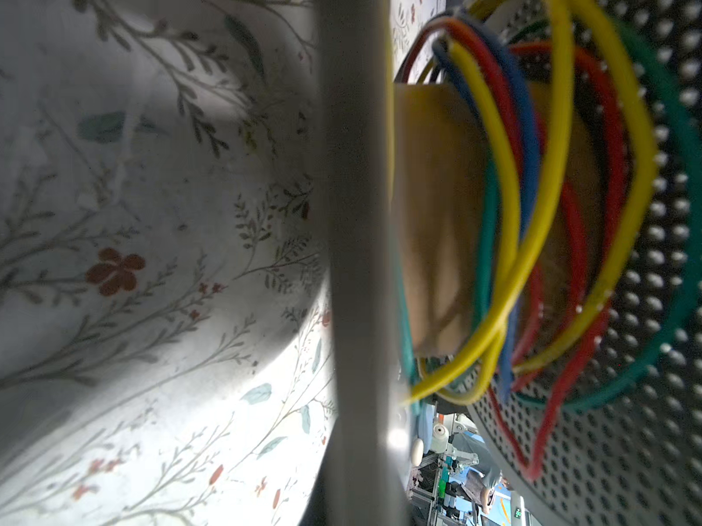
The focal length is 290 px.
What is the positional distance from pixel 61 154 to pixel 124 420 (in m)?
0.075

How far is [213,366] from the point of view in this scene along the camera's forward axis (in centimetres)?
12.7

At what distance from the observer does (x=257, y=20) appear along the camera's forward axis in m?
0.126

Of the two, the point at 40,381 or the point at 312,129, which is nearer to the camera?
the point at 40,381

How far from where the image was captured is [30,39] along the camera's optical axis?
0.067 m

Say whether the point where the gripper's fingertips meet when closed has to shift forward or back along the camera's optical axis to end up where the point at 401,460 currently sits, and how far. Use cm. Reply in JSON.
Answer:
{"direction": "back", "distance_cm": 3.2}

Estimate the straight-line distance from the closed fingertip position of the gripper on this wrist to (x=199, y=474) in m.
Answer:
0.081

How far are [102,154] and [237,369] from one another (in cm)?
9.6

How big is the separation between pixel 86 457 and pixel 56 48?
4.01 inches

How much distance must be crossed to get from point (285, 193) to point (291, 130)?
3.1 centimetres

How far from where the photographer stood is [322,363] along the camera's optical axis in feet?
0.735

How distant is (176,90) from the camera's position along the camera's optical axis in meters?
0.098

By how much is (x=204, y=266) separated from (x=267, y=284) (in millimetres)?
40

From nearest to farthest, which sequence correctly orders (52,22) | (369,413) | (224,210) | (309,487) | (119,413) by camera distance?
1. (369,413)
2. (52,22)
3. (119,413)
4. (224,210)
5. (309,487)

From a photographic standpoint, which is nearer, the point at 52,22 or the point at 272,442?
the point at 52,22

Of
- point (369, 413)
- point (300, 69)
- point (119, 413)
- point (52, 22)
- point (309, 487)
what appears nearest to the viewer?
point (369, 413)

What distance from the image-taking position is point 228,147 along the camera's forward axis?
0.394ft

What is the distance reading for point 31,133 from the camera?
69mm

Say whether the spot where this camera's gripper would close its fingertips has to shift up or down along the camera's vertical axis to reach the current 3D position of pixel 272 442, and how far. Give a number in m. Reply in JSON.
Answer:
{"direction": "down", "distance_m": 0.048}

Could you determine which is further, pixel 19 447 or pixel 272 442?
pixel 272 442

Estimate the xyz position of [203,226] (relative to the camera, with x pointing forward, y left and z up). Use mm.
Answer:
(114, 56, 13)

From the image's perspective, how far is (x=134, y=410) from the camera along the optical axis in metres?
0.098

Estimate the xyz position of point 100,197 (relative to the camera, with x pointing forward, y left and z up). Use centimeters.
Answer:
(8.2, 6.9, 1.7)

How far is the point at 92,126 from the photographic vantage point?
0.258 feet

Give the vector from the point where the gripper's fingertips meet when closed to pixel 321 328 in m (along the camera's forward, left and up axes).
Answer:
(0.123, 0.022, 0.006)

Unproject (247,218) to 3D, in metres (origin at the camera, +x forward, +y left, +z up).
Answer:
(0.134, 0.047, 0.018)
